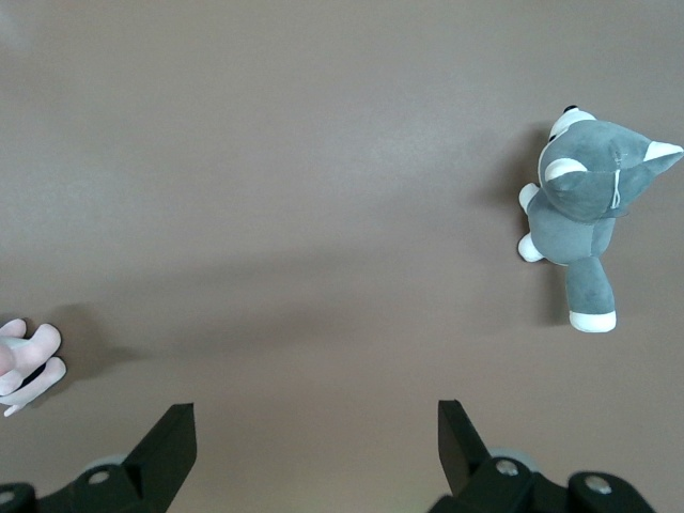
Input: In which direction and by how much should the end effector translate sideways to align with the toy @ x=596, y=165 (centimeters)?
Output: 28.1 cm to the right
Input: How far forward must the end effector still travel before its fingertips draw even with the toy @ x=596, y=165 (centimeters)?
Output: ~28.6 cm
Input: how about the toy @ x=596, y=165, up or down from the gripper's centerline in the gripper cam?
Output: up
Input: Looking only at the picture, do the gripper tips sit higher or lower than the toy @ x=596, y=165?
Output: lower
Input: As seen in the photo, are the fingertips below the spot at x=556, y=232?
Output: yes
